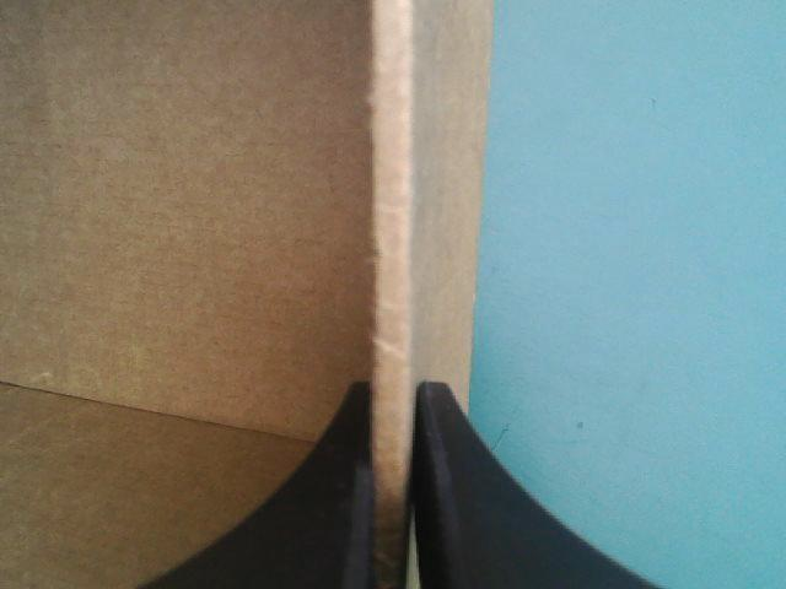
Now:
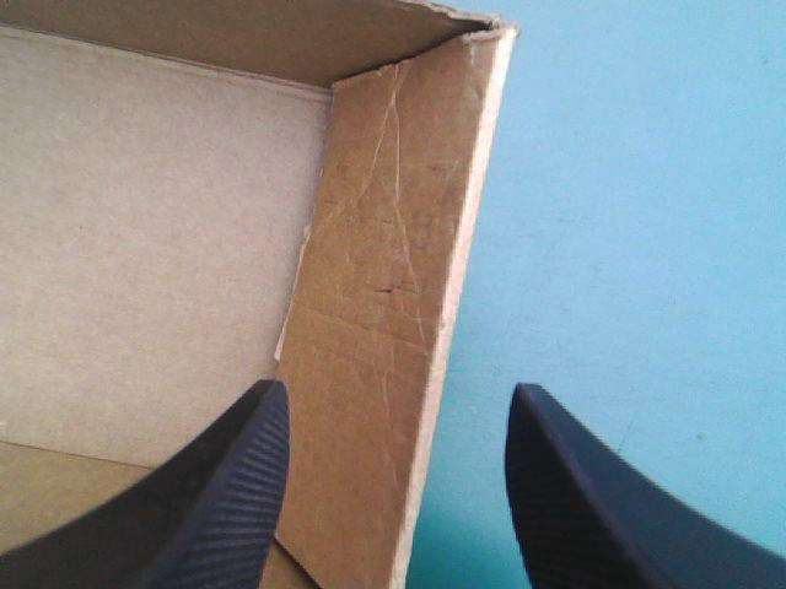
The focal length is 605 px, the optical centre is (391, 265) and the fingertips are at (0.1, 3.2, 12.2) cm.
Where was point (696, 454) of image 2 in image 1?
[577, 441]
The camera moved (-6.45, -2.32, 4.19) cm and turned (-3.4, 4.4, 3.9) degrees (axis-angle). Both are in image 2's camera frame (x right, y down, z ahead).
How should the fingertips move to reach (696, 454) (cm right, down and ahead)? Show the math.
In image 1: (577, 441)
Lens distortion: small
Corrected for the turn = (577, 441) rotated by (3.4, -4.4, -3.9) degrees = (535, 389)
Parallax in x = 535 - 696 = -161 px
Pixels from centre = 535 - 391 = 144 px
Depth = (focal length * move right - pixels from centre * move ahead) / parallax = (605 * (-6.45) - 144 * 4.19) / (-161) = (-3902.25 - 603.36) / (-161) = -4505.61 / (-161) = 28.0 cm
Right of the camera ~ 13.9 cm
Down from the camera ~ 8.6 cm
From the fingertips = (right, down, depth) - fingertips = (13.9, 8.6, 28.0) - (0.1, 3.2, 12.2) = (13.8, 5.4, 15.8) cm
Would closing now pinch that exact spot? no
